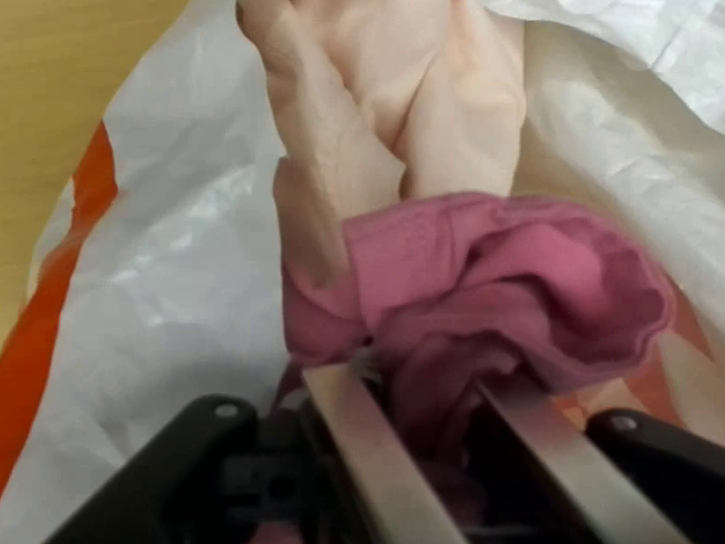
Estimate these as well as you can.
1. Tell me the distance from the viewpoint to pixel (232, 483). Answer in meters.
0.101
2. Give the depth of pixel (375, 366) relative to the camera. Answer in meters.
0.140
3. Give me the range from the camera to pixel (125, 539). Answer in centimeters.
8.4
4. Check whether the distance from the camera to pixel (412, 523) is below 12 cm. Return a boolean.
True
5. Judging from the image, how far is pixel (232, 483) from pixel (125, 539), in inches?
0.8
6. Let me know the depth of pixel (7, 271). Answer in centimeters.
38.1
